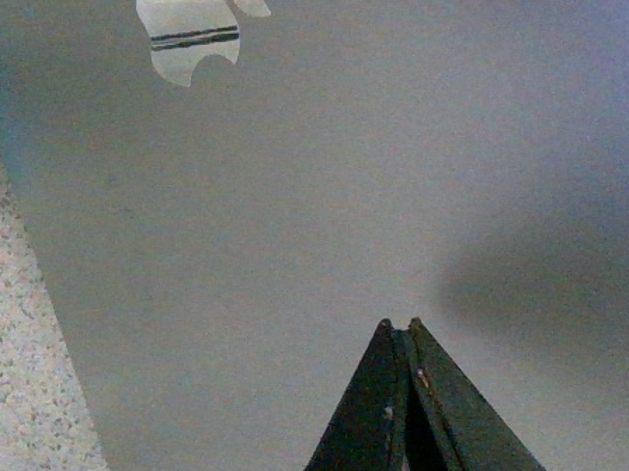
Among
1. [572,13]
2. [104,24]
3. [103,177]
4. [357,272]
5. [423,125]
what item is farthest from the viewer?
[103,177]

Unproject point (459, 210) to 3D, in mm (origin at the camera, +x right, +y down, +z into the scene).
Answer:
(28, -5, 108)

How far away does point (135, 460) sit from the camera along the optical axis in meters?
0.218

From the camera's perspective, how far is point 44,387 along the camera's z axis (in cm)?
22.8

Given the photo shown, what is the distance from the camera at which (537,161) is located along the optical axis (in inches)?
3.81

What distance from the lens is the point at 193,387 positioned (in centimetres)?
19.3

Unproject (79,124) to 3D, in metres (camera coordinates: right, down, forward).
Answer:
(-0.076, -0.036, 0.183)

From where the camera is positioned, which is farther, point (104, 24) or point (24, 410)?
point (24, 410)

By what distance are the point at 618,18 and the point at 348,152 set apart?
5.5 cm

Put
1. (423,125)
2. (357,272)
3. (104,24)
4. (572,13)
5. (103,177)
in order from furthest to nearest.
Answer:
1. (103,177)
2. (104,24)
3. (357,272)
4. (423,125)
5. (572,13)

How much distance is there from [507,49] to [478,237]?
0.035 metres

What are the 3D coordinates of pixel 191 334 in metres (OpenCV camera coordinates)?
(-0.039, 0.032, 0.184)

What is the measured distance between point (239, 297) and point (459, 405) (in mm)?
97

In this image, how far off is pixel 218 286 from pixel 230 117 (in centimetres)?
5.3

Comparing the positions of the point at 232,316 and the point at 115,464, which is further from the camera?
the point at 115,464

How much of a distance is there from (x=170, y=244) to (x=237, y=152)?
0.158 ft

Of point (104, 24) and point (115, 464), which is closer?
point (104, 24)

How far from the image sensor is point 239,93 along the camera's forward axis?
5.28 inches

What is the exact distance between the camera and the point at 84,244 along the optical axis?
196 mm

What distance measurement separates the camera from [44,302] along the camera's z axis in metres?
0.217

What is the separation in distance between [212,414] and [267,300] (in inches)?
2.39

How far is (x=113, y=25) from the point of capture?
161mm

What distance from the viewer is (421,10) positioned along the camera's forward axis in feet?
0.327
